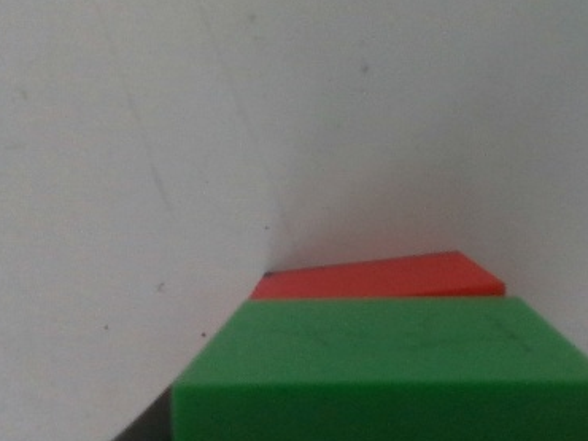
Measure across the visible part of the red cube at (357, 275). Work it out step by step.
Real span ≈ 5.7 cm
Edges: (260, 278), (489, 273)
Span in pixels = √((489 - 260)² + (278 - 273)²) = 229 px
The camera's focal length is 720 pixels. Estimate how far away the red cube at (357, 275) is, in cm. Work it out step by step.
Depth = focal length × real span / span in pixels = 720 × 5.7 / 229 = 17.9 cm
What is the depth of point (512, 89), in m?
0.185
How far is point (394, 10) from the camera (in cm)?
18.1
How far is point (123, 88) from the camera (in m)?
0.176
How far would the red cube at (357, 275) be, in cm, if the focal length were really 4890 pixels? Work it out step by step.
Depth = focal length × real span / span in pixels = 4890 × 5.7 / 229 = 121.7 cm
